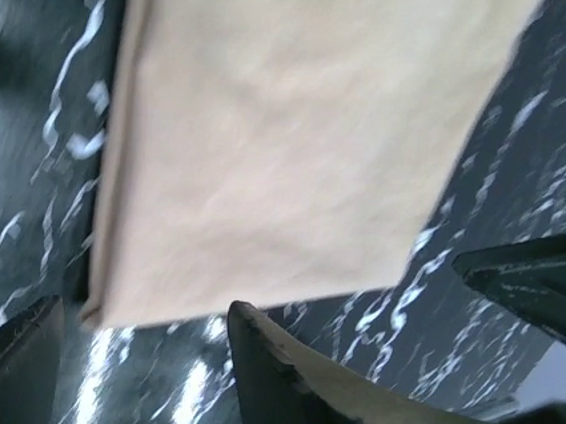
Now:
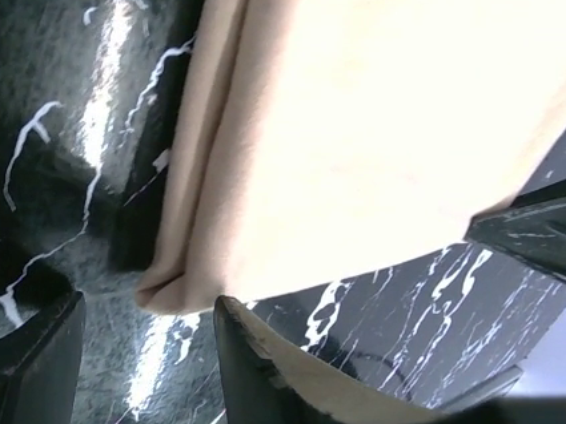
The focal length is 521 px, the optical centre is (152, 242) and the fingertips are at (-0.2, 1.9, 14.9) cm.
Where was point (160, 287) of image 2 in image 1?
[90, 314]
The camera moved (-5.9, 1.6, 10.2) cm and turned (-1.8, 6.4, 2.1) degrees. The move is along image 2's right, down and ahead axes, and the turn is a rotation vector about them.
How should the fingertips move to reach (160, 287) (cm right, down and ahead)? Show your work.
Same point in image 1: (90, 314)
Lens distortion: small
Corrected for the turn = (90, 314) rotated by (1.8, -6.4, -2.1) degrees = (33, 302)
Shift in x = 33 - 160 = -127 px
Pixels from centre = 33 - 152 = -119 px
Depth = (focal length * move right - pixels from centre * move ahead) / shift = (521 * (-5.9) - (-119) * 10.2) / (-127) = (-3073.9 - (-1213.8)) / (-127) = -1860.1 / (-127) = 14.6 cm
Right of the camera = (x - centre x) * depth / focal length = (160 - 152) * 14.6 / 521 = 0.2 cm
Down from the camera = (y - centre y) * depth / focal length = (287 - 242) * 14.6 / 521 = 1.3 cm
Offset = (right, down, depth) - fingertips = (0.2, 1.3, 14.6) - (-0.2, 1.9, 14.9) = (0.4, -0.6, -0.3) cm
Would closing now pinch that exact spot? yes
